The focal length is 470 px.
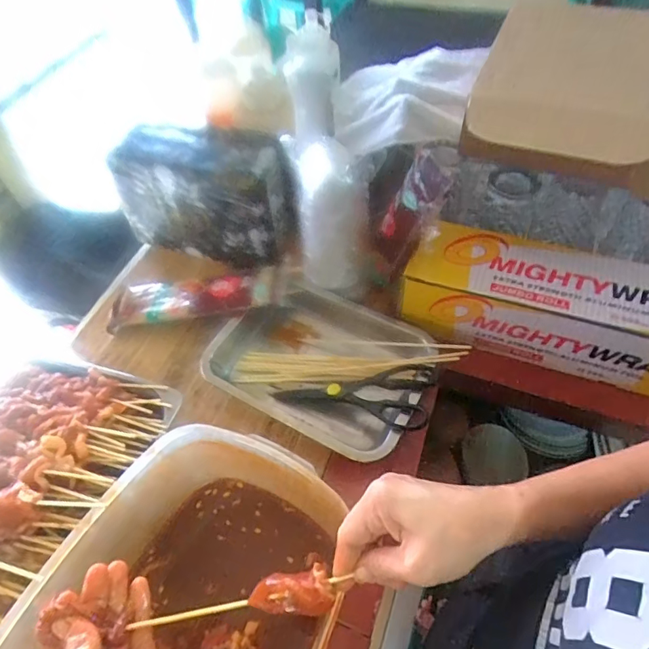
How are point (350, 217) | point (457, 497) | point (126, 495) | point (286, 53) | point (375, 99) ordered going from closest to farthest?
point (457, 497), point (126, 495), point (350, 217), point (375, 99), point (286, 53)

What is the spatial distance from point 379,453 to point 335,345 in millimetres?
179

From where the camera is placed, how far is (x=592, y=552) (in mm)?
239

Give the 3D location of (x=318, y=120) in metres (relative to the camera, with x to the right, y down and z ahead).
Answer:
(-0.008, -0.249, 0.572)

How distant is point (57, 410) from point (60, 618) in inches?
9.52

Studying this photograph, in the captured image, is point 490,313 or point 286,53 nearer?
point 490,313

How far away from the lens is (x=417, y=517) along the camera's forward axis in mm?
300

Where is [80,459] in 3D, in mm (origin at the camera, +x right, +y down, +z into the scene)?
(-239, 132, 460)

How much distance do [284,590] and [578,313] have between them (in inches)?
15.99

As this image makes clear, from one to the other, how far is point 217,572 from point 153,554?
70 millimetres

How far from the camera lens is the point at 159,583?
45.6 centimetres

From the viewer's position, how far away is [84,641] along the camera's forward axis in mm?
300

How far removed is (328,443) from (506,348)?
0.260 meters

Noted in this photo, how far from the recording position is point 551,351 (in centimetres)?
56.7

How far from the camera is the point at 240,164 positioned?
602 millimetres

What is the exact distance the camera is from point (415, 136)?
58.9 cm

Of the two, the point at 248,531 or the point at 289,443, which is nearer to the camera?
the point at 248,531

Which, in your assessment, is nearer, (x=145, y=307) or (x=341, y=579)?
(x=341, y=579)

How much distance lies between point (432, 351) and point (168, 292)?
37.9 cm

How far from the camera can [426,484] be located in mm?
322

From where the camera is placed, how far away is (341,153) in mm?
510

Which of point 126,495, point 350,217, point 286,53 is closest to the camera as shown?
point 126,495

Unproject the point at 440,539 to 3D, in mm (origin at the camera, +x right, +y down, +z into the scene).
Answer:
(73, 134, 292)
